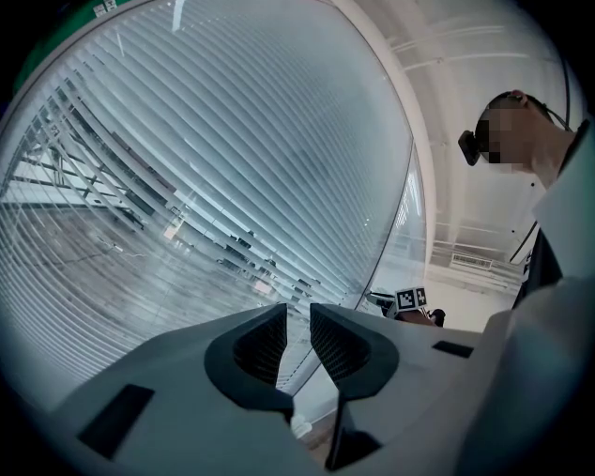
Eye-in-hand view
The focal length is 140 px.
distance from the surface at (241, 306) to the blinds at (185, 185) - 9 in.
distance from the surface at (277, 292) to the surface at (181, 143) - 12 in.
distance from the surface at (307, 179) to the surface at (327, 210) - 3 in.
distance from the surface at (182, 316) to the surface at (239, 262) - 6 in.
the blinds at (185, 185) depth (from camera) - 6 in.
